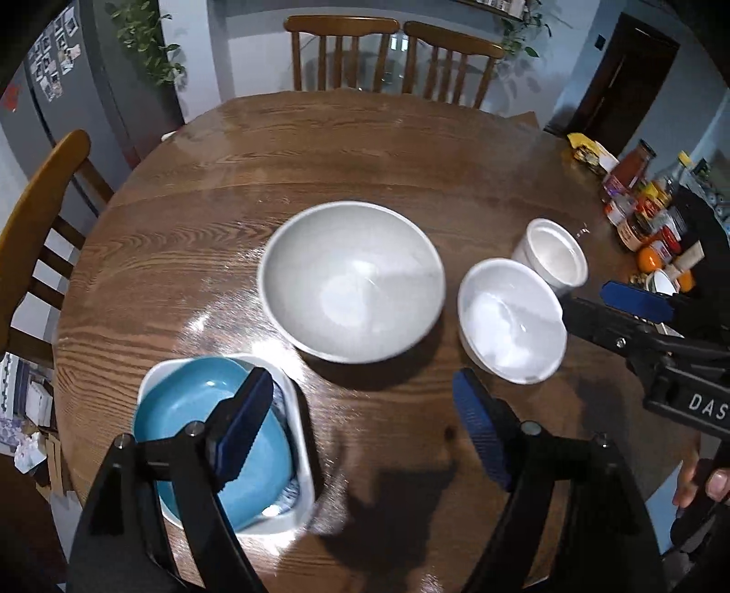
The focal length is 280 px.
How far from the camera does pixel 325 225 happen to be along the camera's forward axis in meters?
0.23

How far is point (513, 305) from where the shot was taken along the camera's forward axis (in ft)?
0.81

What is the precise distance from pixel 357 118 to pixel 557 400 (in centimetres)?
50.6

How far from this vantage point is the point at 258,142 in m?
0.36

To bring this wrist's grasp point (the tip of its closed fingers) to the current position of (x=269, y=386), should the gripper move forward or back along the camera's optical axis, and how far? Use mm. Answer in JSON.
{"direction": "back", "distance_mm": 23}

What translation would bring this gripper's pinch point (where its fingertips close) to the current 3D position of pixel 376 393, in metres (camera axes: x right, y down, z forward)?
(0.008, 0.043, 0.092)

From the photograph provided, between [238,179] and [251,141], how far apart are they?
0.330 feet

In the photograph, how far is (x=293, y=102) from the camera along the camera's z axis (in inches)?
17.12

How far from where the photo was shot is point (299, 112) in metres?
0.41

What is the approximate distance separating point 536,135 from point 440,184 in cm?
42.3

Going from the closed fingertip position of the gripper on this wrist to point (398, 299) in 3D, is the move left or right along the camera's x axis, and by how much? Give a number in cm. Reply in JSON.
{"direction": "right", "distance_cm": 2.6}

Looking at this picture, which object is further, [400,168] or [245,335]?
[400,168]

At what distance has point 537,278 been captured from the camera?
23.0 centimetres

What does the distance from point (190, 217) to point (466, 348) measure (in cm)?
33.9

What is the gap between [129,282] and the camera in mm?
239

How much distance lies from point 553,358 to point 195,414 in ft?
1.02

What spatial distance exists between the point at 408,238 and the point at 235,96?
146.0 cm

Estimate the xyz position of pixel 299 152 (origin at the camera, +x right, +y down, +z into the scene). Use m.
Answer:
(-0.098, -0.211, 0.354)

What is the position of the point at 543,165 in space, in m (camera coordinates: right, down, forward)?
(0.350, -0.265, 0.430)

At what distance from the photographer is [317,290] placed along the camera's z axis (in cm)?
25.3

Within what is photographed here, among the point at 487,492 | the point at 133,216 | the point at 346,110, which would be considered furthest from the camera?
the point at 346,110

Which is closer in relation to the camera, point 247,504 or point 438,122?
point 247,504

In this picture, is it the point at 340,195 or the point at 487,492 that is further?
the point at 340,195

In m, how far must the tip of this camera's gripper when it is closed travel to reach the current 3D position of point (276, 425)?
0.09

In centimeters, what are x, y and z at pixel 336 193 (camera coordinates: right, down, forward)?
(-3.8, -12.7, 32.0)

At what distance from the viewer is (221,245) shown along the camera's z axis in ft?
0.89

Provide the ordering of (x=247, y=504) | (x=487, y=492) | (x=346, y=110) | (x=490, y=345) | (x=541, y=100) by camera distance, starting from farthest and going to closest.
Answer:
(x=541, y=100), (x=346, y=110), (x=490, y=345), (x=487, y=492), (x=247, y=504)
